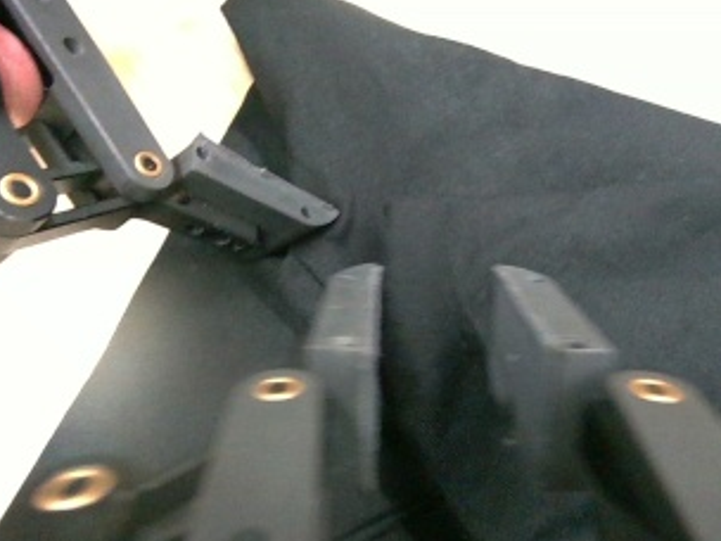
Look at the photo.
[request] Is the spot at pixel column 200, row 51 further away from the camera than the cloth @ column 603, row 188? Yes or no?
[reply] Yes.
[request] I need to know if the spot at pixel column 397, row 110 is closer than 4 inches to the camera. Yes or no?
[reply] No.
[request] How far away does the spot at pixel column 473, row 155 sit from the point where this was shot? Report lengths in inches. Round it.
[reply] 6 inches.
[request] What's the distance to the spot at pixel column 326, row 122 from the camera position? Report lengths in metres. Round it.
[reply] 0.15 metres.
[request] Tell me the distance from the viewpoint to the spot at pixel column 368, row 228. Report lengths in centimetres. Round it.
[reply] 13 centimetres.
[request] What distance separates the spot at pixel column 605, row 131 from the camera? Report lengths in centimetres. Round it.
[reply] 13 centimetres.
